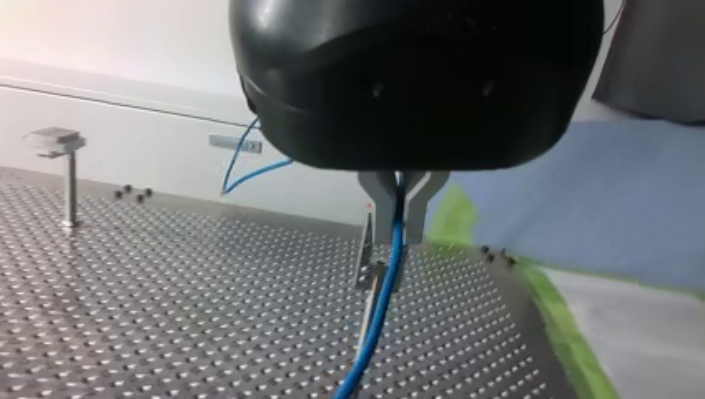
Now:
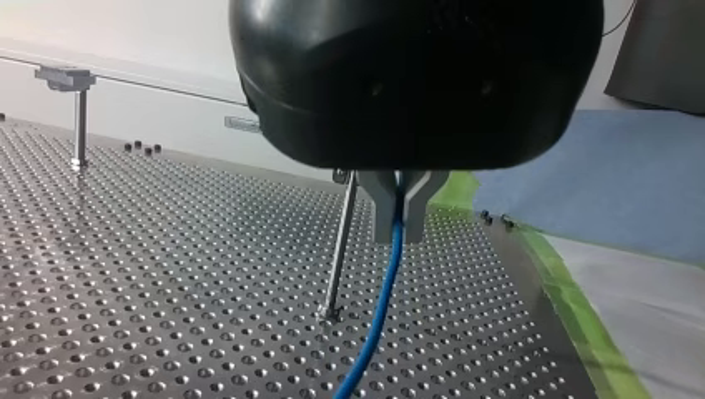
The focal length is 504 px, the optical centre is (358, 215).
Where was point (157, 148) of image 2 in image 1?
[148, 193]
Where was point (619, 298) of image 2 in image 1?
[626, 350]
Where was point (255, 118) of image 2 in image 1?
[243, 137]
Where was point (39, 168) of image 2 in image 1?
[29, 236]
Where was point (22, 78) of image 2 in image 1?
out of view
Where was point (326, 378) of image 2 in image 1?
out of view
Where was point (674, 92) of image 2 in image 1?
[664, 101]
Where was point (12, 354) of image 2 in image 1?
out of view
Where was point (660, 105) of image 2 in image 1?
[651, 113]
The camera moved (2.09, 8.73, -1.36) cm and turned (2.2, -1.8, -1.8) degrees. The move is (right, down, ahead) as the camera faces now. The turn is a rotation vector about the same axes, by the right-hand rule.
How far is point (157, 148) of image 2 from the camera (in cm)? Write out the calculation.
Same point in image 1: (148, 193)
Lens distortion: small
With the camera's turn undone = (148, 193) rotated by (-2.2, 1.8, 1.8) degrees = (167, 206)
Disparity in y = 206 − 148 = 58 px
Pixels from centre = 206 − 215 = -9 px
Depth = (focal length × move down − pixels from centre × move ahead) ÷ disparity = (504 × 8.73 − (-9) × (-1.36)) ÷ 58 = (4399.92 − 12.24) ÷ 58 = 4387.68 ÷ 58 = 75.6 cm
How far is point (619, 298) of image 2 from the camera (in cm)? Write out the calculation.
Same point in image 1: (626, 350)
Lens distortion: small
With the camera's turn undone = (626, 350) rotated by (-2.2, 1.8, 1.8) degrees = (645, 382)
Disparity in y = 382 − 298 = 84 px
Pixels from centre = 382 − 215 = 167 px
Depth = (focal length × move down − pixels from centre × move ahead) ÷ disparity = (504 × 8.73 − 167 × (-1.36)) ÷ 84 = (4399.92 − (-227.12)) ÷ 84 = 4627.04 ÷ 84 = 55.1 cm
